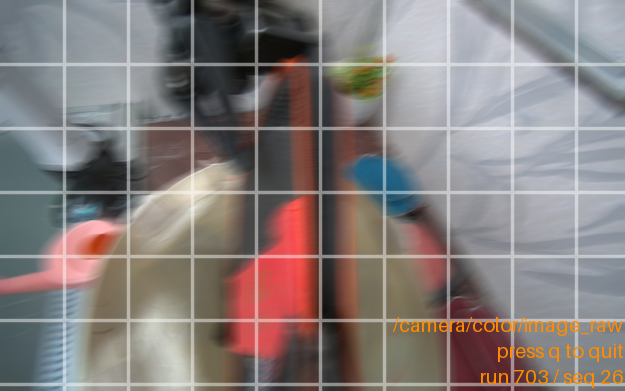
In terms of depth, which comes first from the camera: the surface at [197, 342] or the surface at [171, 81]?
The surface at [171, 81] is closest.
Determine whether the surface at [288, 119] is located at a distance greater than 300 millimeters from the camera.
nope
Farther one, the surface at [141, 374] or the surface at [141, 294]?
I think the surface at [141, 294].
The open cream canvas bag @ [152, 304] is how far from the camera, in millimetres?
248 millimeters or so.
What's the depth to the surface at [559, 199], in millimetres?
That's 401 millimeters.
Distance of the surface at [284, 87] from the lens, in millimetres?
121 millimeters or so.
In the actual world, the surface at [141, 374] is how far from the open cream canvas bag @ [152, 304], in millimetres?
Roughly 68 millimeters in a straight line.
